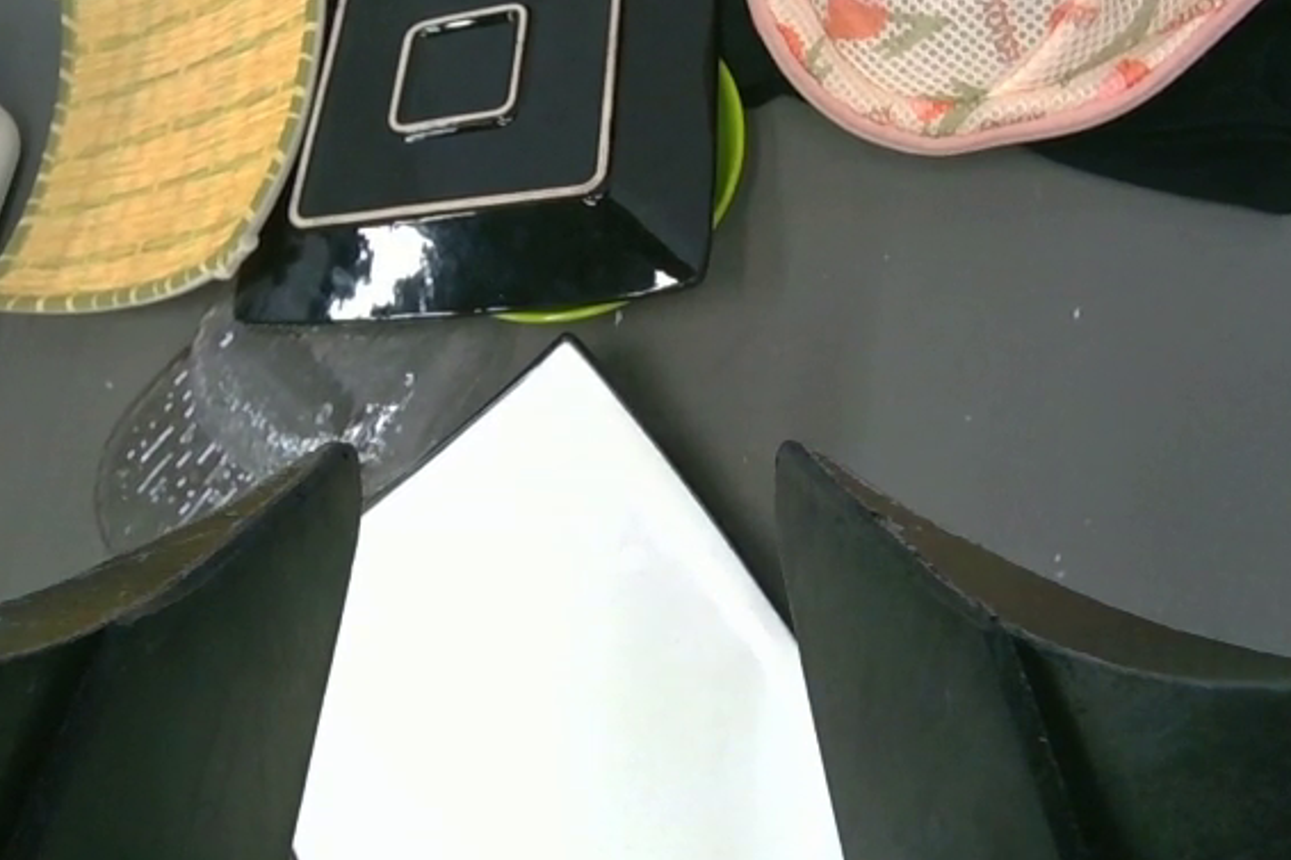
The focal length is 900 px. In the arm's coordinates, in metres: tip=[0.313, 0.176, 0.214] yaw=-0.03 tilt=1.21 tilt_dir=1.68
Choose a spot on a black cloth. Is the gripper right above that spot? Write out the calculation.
Black cloth: pixel (1230, 133)
Spot straight below the gripper: (763, 552)
Offset right in the image ≈ 0.164 m
Offset up in the image ≈ 0.127 m
Image right, in the arm's axes = (cos(yaw), sin(yaw)) = (cos(-0.03), sin(-0.03)) = (1.000, -0.030)
Image up, in the arm's axes = (-sin(yaw), cos(yaw)) = (0.030, 1.000)
Move = offset right × image right + offset up × image up = 0.164 × (1.000, -0.030) + 0.127 × (0.030, 1.000) = (0.168, 0.122) m
Goal = tip + move = (0.313, 0.176) + (0.168, 0.122) = (0.481, 0.298) m
Distance to move = √(0.168² + 0.122²) = 0.208 m
Lined up (within 0.02 m)? 0.208 ≥ 0.02, so no
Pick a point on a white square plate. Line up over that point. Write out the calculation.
White square plate: pixel (566, 699)
Spot straight below the gripper: (763, 552)
Offset right in the image ≈ -0.072 m
Offset up in the image ≈ -0.051 m
Image right, in the arm's axes = (cos(yaw), sin(yaw)) = (cos(-0.03), sin(-0.03)) = (1.000, -0.030)
Image up, in the arm's axes = (-sin(yaw), cos(yaw)) = (0.030, 1.000)
Move = offset right × image right + offset up × image up = -0.072 × (1.000, -0.030) + (-0.051) × (0.030, 1.000) = (-0.074, -0.049) m
Goal = tip + move = (0.313, 0.176) + (-0.074, -0.049) = (0.239, 0.127) m
Distance to move = √((-0.074)² + (-0.049)²) = 0.089 m
Lined up before the move (within 0.02 m)? 0.089 ≥ 0.02, so no
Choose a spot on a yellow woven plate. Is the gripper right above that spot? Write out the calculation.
Yellow woven plate: pixel (190, 49)
Spot straight below the gripper: (763, 552)
Offset right in the image ≈ -0.283 m
Offset up in the image ≈ 0.266 m
Image right, in the arm's axes = (cos(yaw), sin(yaw)) = (cos(-0.03), sin(-0.03)) = (1.000, -0.030)
Image up, in the arm's axes = (-sin(yaw), cos(yaw)) = (0.030, 1.000)
Move = offset right × image right + offset up × image up = -0.283 × (1.000, -0.030) + 0.266 × (0.030, 1.000) = (-0.275, 0.274) m
Goal = tip + move = (0.313, 0.176) + (-0.275, 0.274) = (0.038, 0.450) m
Distance to move = √((-0.275)² + 0.274²) = 0.388 m
Lined up (within 0.02 m)? 0.388 ≥ 0.02, so no
